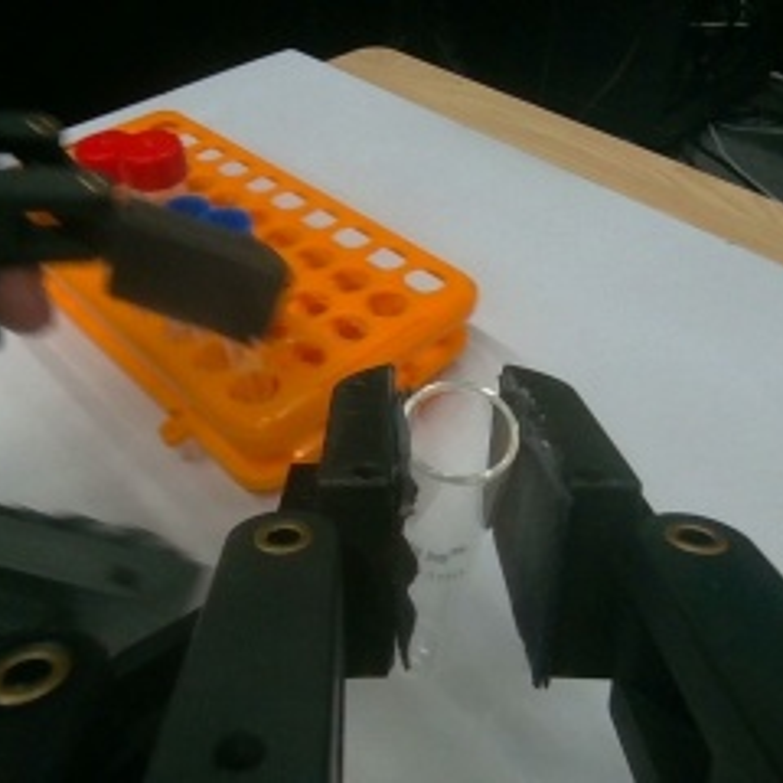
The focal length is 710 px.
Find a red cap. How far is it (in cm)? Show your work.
Location: (154, 154)
Endpoints: (122, 159), (184, 159)
Size in the image = 184 - 122 = 62 px
True size ~ 1.9 cm
Distance from the camera = focal length * true size / size in the image = 710 * 1.9 / 62 = 21.8 cm
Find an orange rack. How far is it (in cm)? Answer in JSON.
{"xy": [376, 301], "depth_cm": 29.5}
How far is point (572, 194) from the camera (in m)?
0.432
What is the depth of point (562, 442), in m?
0.073
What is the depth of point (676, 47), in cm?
143.1
